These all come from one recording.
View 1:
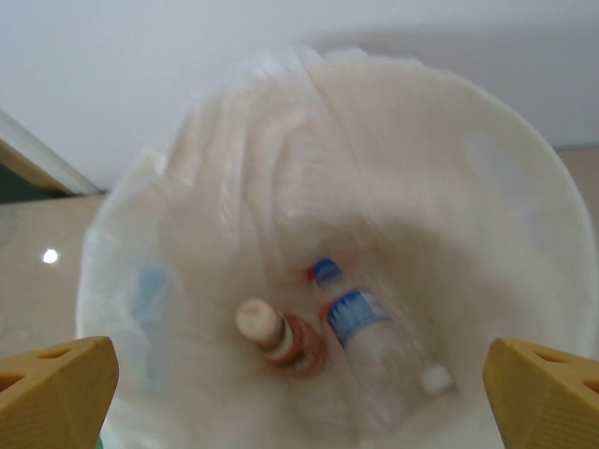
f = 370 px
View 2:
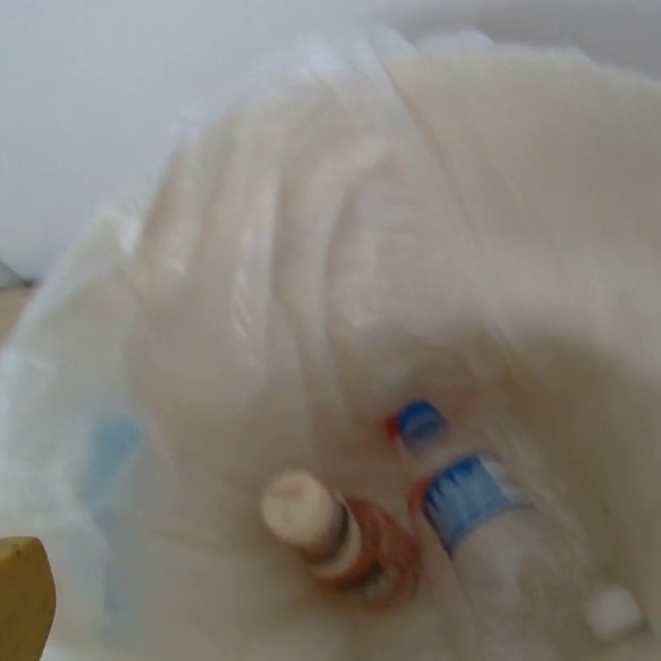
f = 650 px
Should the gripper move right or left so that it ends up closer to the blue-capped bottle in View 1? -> Right.
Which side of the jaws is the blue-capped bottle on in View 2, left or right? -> Right.
